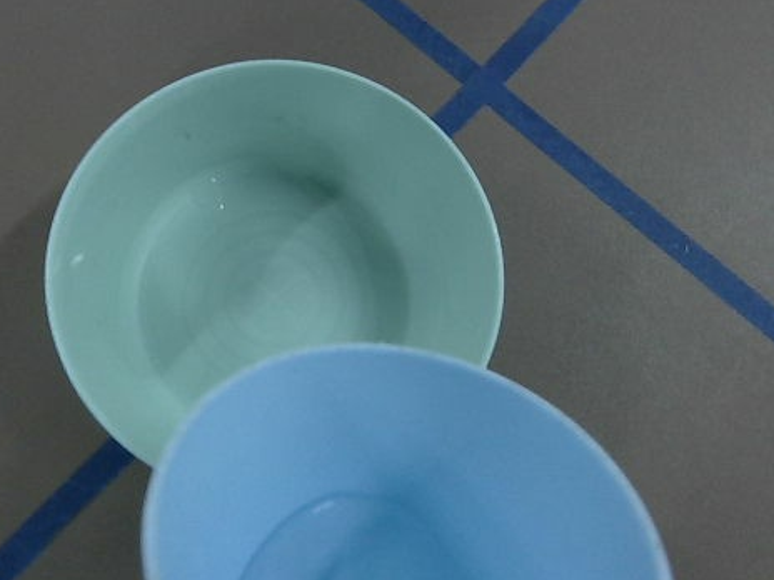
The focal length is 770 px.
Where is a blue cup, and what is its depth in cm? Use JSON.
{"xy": [377, 504], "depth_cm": 15.4}
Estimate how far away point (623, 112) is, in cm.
26.9
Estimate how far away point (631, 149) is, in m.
0.27
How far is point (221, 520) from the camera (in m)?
0.14
